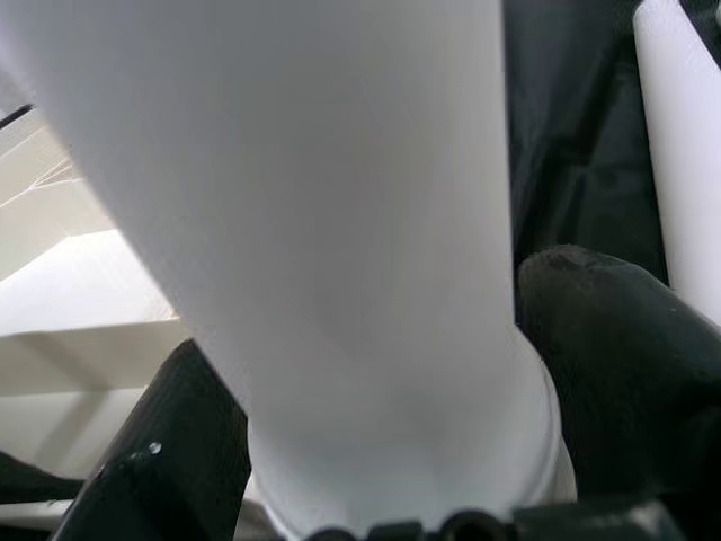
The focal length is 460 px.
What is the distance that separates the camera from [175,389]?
0.07 meters

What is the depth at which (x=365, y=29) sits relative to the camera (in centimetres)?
4.7

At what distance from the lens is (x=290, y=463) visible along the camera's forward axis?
0.214 feet

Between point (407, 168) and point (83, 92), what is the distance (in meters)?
0.04

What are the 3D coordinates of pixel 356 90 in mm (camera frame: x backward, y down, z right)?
(-50, -19, -1)

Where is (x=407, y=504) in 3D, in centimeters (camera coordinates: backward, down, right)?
(-6.1, 3.2, 0.6)

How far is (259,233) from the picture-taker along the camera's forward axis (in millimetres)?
56

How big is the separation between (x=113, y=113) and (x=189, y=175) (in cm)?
1.0

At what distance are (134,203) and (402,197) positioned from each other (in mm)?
34

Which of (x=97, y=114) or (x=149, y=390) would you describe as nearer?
(x=97, y=114)

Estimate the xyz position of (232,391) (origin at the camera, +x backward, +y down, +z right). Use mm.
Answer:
(-66, 18, -19)

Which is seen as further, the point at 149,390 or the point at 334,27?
the point at 149,390

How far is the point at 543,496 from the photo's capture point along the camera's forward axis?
62 mm

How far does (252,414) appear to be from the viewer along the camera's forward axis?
66 mm

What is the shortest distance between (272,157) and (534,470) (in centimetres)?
5.4

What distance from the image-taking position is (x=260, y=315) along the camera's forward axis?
2.47 inches

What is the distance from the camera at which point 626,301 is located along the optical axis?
0.06 meters

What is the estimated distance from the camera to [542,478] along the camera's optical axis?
6.2cm

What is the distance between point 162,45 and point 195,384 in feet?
0.15

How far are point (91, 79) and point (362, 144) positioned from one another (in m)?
0.03

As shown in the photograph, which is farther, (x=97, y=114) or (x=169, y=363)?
(x=169, y=363)
